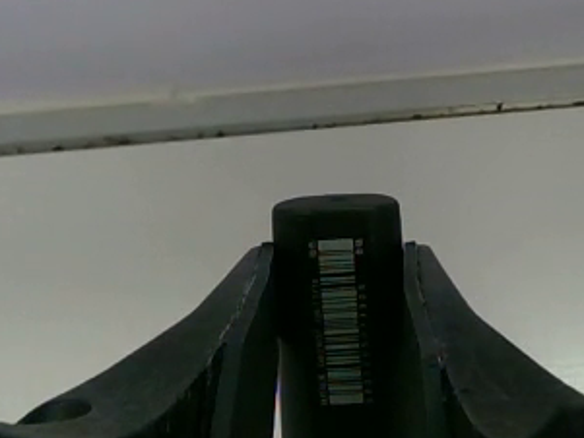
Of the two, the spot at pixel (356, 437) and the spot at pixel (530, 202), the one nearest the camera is the spot at pixel (356, 437).
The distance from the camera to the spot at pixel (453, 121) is 413 mm.
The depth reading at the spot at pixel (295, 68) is 439 mm.
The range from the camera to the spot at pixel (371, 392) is 138 mm.
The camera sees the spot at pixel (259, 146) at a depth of 428 mm.
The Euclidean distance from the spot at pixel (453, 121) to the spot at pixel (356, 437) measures 299 mm.
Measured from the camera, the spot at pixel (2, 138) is 466 mm away.
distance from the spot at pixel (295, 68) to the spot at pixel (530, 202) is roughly 153 mm
